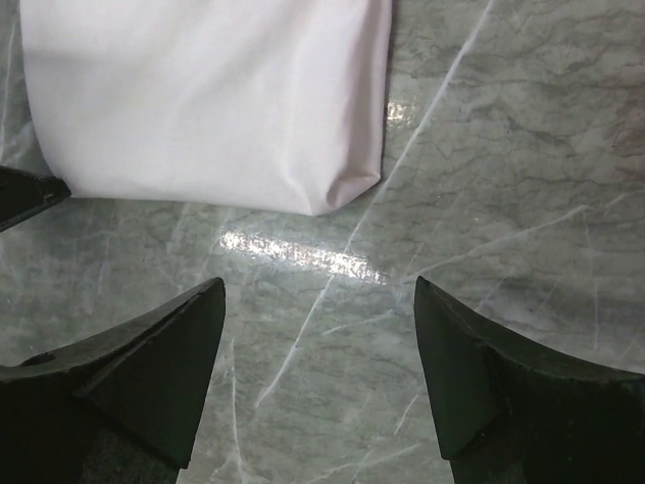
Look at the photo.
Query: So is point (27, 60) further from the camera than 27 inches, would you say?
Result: no
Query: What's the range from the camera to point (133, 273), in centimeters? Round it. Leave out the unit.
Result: 29
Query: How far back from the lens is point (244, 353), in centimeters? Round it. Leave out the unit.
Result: 26
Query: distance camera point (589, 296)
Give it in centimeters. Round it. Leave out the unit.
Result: 18
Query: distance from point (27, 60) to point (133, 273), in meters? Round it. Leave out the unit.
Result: 0.16
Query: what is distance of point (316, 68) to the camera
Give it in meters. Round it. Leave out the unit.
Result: 0.19
